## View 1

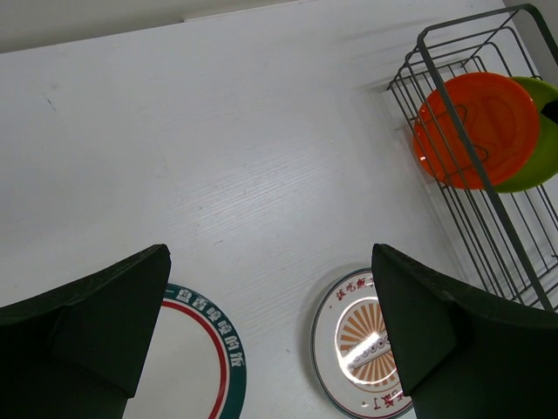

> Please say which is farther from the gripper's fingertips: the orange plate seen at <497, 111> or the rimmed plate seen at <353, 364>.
the orange plate
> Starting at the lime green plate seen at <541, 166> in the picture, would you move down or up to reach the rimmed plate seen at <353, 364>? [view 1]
down
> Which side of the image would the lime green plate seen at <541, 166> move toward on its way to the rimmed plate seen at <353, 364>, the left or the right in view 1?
left
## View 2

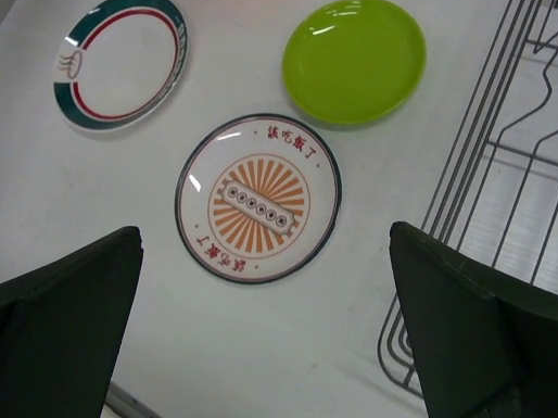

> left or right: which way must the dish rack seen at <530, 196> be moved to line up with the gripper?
left
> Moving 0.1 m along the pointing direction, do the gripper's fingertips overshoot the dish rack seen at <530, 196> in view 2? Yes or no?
no
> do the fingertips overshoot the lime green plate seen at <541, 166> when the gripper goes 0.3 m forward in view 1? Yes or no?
yes
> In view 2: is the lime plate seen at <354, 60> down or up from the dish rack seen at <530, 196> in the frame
up
